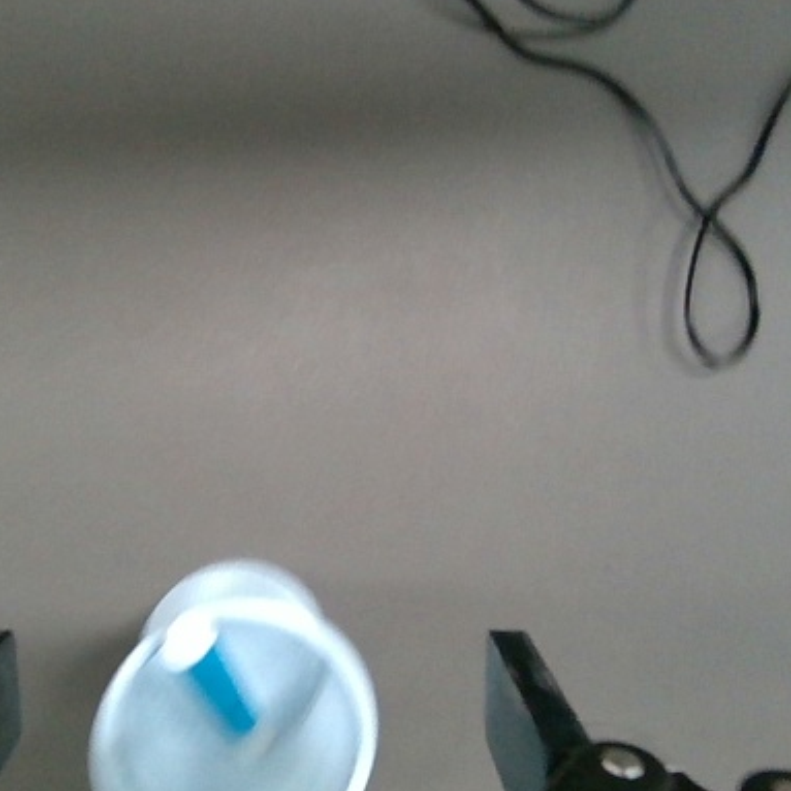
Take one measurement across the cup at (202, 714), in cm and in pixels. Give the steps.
True size ≈ 9.2 cm
Edges: (98, 714), (374, 714)
Apparent size = 374 - 98 = 276 px
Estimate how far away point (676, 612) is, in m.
0.380
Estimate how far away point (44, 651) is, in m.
0.343
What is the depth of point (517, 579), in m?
0.372
